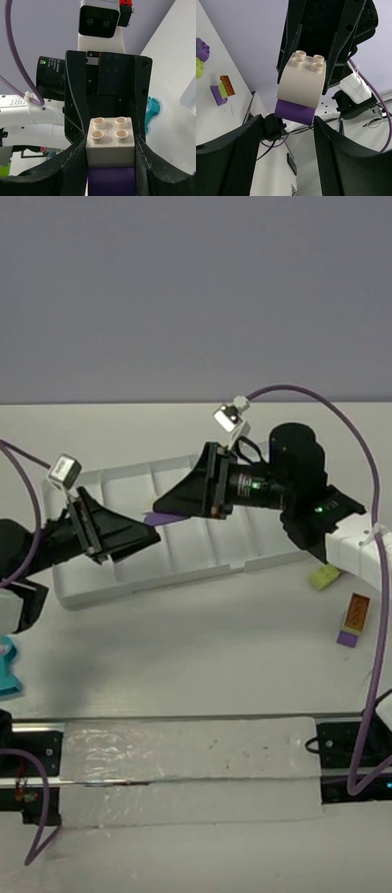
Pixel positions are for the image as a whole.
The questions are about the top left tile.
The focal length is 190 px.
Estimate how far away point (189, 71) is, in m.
0.463
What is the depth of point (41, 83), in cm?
28.5
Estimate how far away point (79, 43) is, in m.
0.217
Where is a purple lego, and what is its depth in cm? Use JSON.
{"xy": [111, 185], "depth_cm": 12.3}
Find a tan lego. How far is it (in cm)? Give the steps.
Pixel: (109, 140)
Opposite edges: (86, 142), (134, 141)
Size in pixels = sqrt((134 - 86)^2 + (142 - 141)^2) = 48 px
Real size ≈ 3.1 cm
Distance from the camera = focal length * real size / size in pixels = 190 * 3.1 / 48 = 12.3 cm
